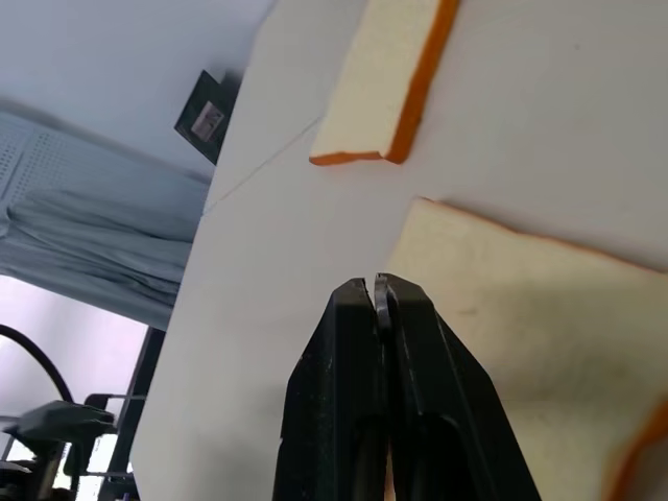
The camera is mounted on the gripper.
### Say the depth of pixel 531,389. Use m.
0.108 m.

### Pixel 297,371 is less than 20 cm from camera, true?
Yes.

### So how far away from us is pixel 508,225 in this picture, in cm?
14.4 cm.

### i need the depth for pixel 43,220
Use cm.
128.3 cm.

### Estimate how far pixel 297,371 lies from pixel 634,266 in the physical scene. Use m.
0.087 m.

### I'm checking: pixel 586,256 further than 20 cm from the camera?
No.

